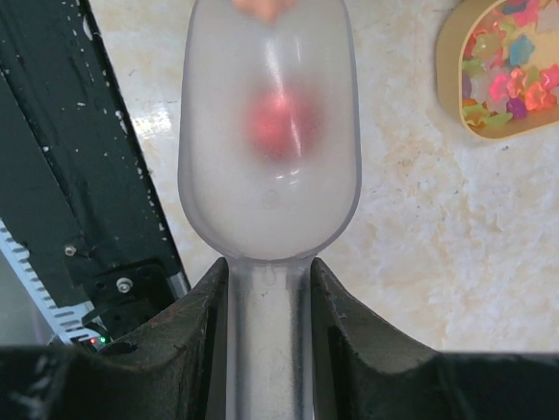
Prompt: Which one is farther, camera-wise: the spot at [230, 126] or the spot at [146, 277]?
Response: The spot at [146, 277]

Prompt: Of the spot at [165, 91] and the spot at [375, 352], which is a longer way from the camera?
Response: The spot at [165, 91]

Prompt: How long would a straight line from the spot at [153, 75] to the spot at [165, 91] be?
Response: About 14 mm

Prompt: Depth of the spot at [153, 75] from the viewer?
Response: About 291 mm

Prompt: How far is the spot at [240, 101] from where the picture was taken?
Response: About 143 mm

